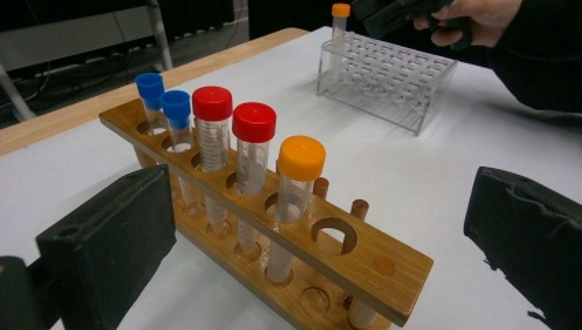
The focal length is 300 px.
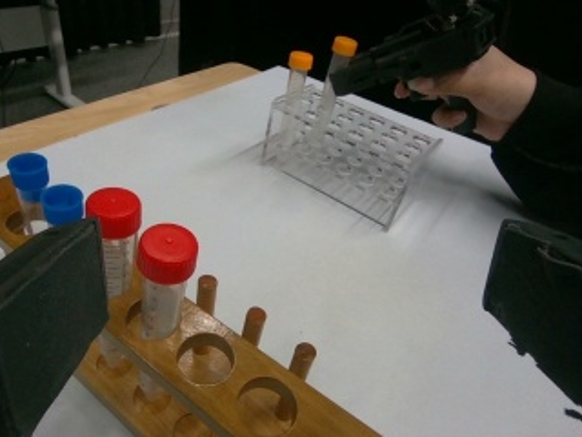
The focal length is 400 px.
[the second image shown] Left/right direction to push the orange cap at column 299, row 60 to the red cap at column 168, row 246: left.
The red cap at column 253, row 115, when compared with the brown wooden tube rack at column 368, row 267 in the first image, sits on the left.
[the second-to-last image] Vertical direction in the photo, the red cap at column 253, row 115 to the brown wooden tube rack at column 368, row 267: down.
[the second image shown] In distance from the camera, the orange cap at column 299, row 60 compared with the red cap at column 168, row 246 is farther.
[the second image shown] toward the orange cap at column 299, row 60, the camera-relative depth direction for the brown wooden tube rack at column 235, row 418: farther
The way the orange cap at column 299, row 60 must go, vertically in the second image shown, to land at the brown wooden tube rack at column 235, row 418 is down.
